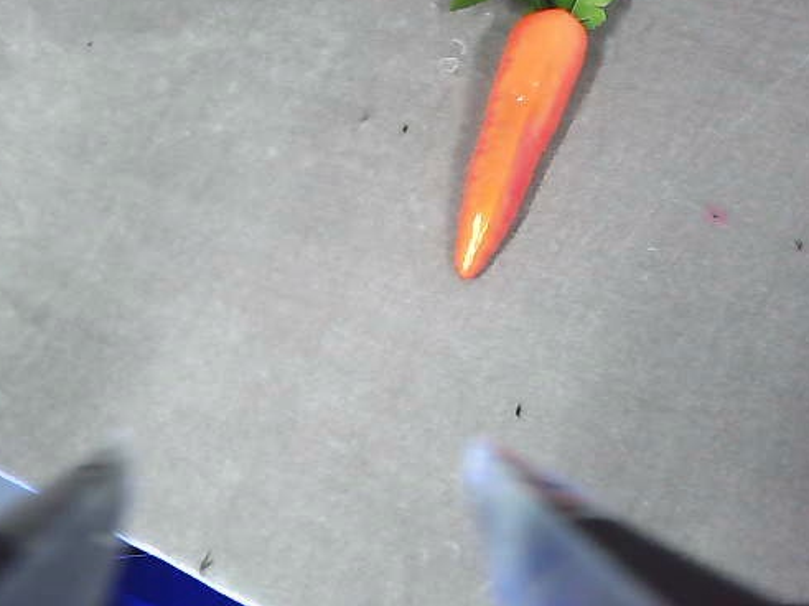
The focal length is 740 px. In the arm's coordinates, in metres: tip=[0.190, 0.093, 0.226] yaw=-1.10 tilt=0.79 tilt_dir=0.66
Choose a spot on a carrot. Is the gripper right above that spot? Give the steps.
Carrot: pixel (521, 139)
Where the gripper would land: (388, 564)
Error right in the picture ≈ 0.072 m
Error up in the picture ≈ 0.190 m
Picture right, in the arm's axes = (cos(yaw), sin(yaw)) = (cos(-1.10), sin(-1.10)) = (0.454, -0.891)
Picture up, in the arm's axes = (-sin(yaw), cos(yaw)) = (0.891, 0.454)
Move = error right * picture right + error up * picture up = 0.072 * (0.454, -0.891) + 0.190 * (0.891, 0.454) = (0.202, 0.022) m
New position = tip + move = (0.190, 0.093) + (0.202, 0.022) = (0.392, 0.115) m
Distance to move = sqrt(0.202^2 + 0.022^2) = 0.203 m
Lined up (within 0.02 m)? 0.203 >= 0.02, so no
